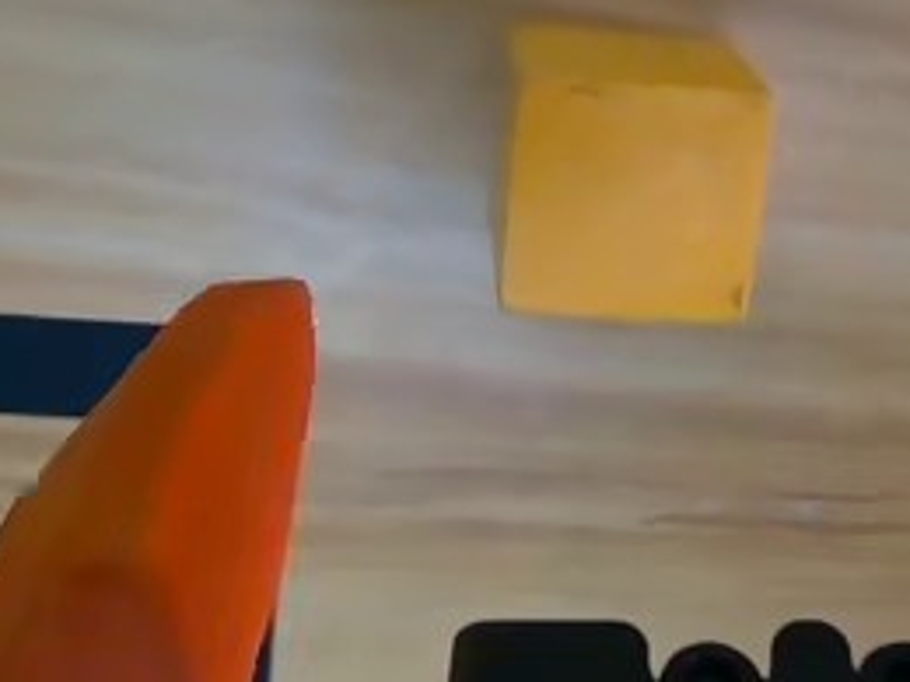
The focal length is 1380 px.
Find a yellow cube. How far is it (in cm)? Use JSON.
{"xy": [642, 131], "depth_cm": 20.8}
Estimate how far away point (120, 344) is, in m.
0.249
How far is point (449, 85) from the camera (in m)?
0.243
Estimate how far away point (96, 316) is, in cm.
24.7
